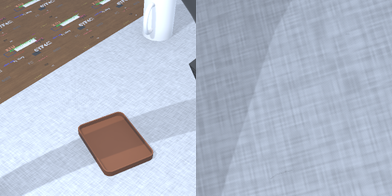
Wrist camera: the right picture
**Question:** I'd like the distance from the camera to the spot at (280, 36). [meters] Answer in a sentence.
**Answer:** The camera is separated from the spot at (280, 36) by 0.216 m.

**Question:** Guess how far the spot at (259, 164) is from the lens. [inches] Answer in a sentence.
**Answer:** Looking through the camera, the spot at (259, 164) is about 8.3 in away.

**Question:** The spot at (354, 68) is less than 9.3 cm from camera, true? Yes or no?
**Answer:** no

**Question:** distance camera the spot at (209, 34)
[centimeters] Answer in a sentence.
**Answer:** Seen from the camera, the spot at (209, 34) lies at a depth of 22.7 cm.

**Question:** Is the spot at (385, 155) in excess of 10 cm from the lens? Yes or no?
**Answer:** yes

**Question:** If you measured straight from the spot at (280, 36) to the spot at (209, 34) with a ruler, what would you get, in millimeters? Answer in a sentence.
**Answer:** The actual distance between the spot at (280, 36) and the spot at (209, 34) is close to 40 mm.

